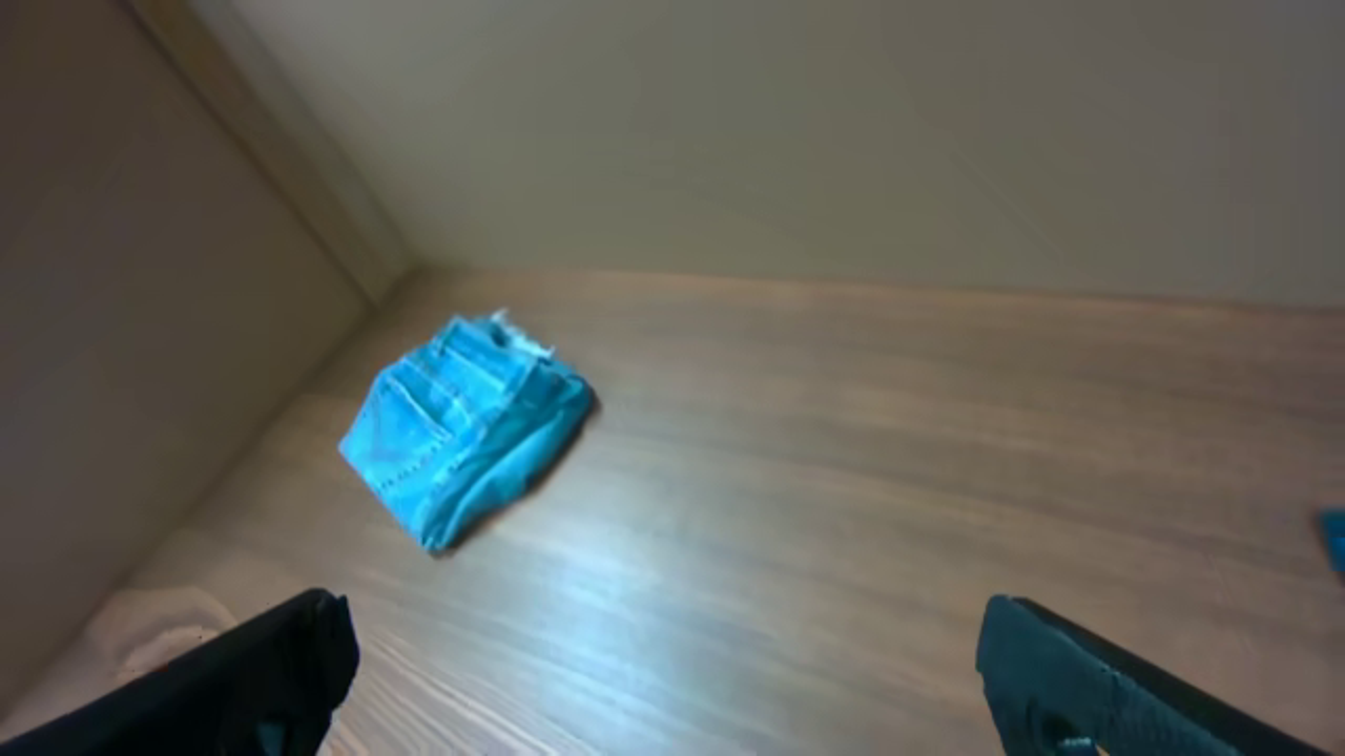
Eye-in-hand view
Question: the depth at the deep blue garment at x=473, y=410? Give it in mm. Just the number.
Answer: 722

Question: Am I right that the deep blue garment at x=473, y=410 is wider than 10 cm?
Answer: Yep.

